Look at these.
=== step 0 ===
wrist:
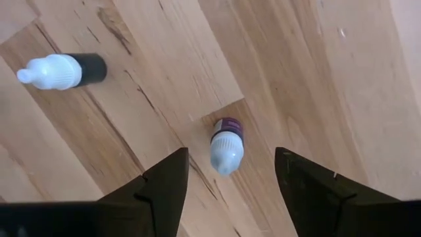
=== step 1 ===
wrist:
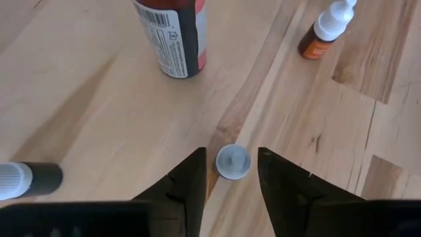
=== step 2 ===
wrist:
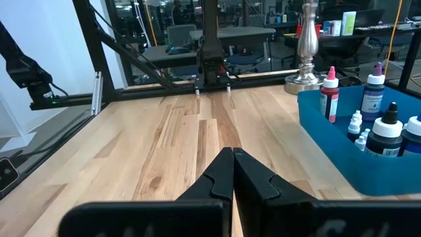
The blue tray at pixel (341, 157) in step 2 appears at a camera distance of 31.3 centimetres.
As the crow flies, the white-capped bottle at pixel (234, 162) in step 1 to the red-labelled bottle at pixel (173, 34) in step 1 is 8.1 centimetres.
